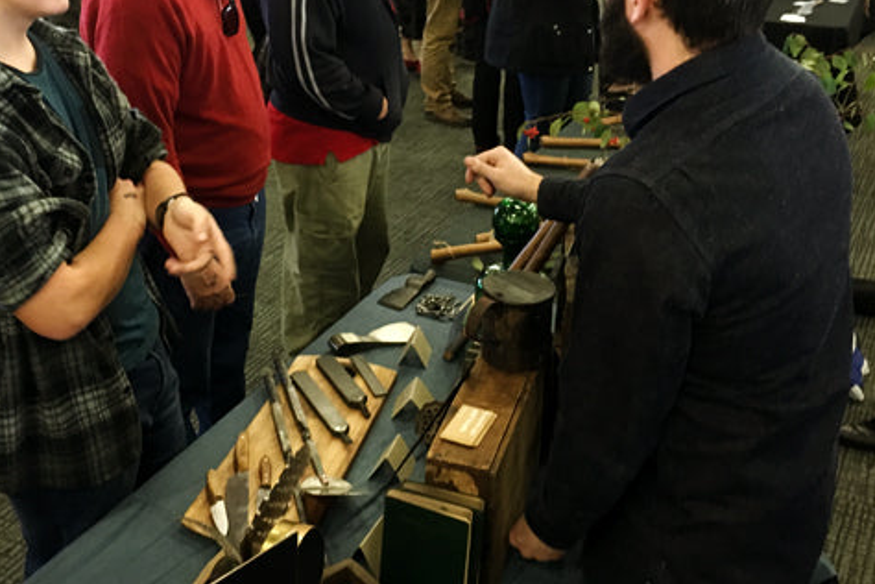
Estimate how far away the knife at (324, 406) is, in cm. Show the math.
Edge pixels: (293, 371), (350, 442)
True span parallel to the image plane ≈ 14.8 cm
Apparent span = √((350 − 293)² + (442 − 371)²) = 91 px
Focal length ≈ 920 px
Distance from the camera = focal length × true span / apparent span = 920 × 14.8 / 91 = 149.6 cm
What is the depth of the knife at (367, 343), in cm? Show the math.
Edge pixels: (327, 343), (407, 343)
True span parallel to the image plane ≈ 14.9 cm
Apparent span = 407 − 327 = 80 px
Distance from the camera = focal length × true span / apparent span = 920 × 14.9 / 80 = 171.3 cm
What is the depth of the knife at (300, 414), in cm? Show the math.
Edge pixels: (276, 357), (326, 484)
True span parallel to the image plane ≈ 21.7 cm
Apparent span = √((326 − 276)² + (484 − 357)²) = 136 px
Distance from the camera = focal length × true span / apparent span = 920 × 21.7 / 136 = 146.8 cm
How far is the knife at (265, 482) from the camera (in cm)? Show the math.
Edge pixels: (263, 456), (261, 505)
True span parallel to the image plane ≈ 7.0 cm
Apparent span = √((263 − 261)² + (505 − 456)²) = 49 px
Distance from the camera = focal length × true span / apparent span = 920 × 7.0 / 49 = 131.4 cm
